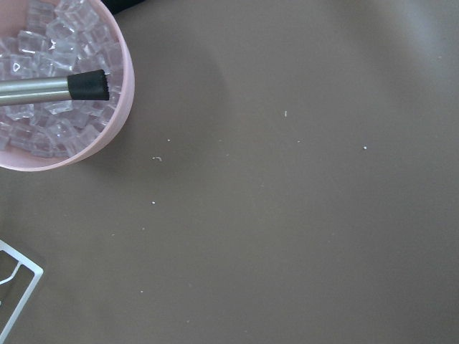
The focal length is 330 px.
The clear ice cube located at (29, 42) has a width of 22 mm.
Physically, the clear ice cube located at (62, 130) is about 28 mm in length.
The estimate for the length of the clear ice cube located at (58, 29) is 31 mm.
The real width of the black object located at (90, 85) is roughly 26 mm.
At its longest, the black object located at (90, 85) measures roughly 38 mm.
